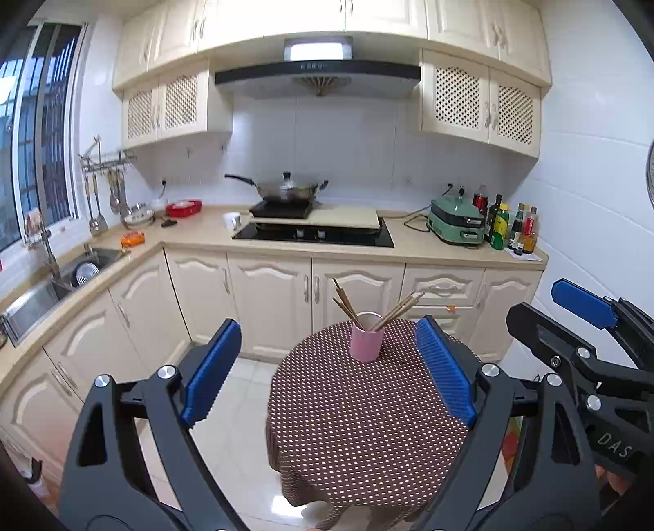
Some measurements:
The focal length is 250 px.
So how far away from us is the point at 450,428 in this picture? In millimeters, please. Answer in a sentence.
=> The camera is separated from the point at 450,428 by 389 millimetres.
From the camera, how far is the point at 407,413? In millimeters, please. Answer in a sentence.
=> From the lens, the point at 407,413 is about 441 millimetres away.
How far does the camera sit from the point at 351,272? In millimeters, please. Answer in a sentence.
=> The point at 351,272 lies at roughly 1053 millimetres from the camera.
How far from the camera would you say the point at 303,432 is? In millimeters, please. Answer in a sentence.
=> In this image, the depth of the point at 303,432 is roughly 405 millimetres.
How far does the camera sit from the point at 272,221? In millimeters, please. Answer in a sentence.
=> The z-distance from the camera to the point at 272,221 is 1120 millimetres.
